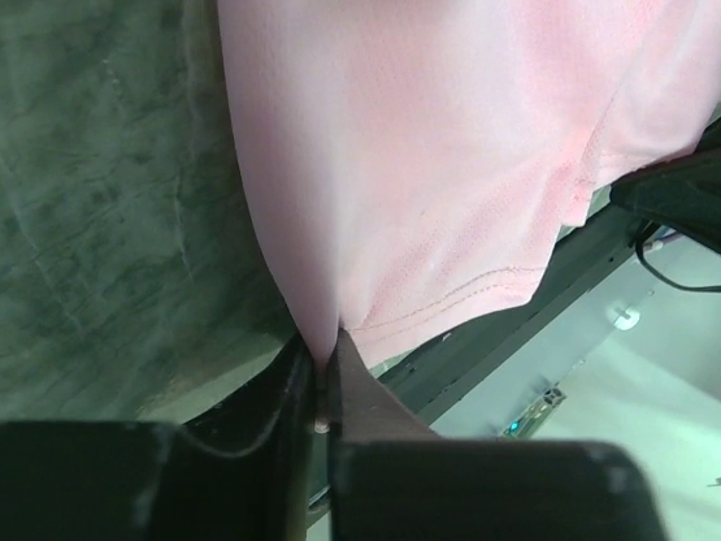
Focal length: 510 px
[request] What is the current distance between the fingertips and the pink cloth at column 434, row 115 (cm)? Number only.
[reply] 6.9
